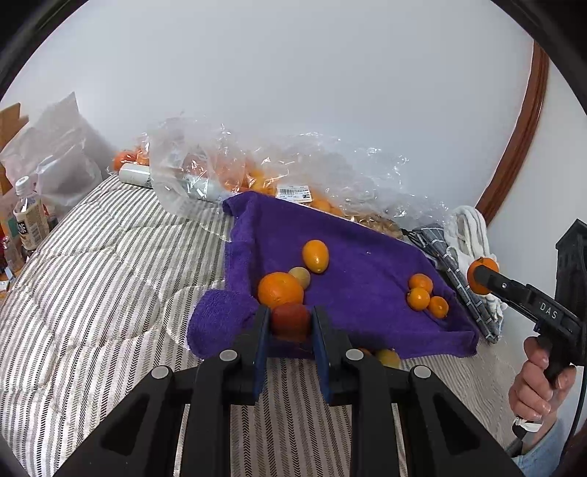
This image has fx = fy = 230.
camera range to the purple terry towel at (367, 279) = 0.29 m
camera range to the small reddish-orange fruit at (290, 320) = 0.11 m
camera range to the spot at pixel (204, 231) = 0.26 m
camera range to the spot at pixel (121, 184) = 0.26 m
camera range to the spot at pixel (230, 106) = 0.34 m
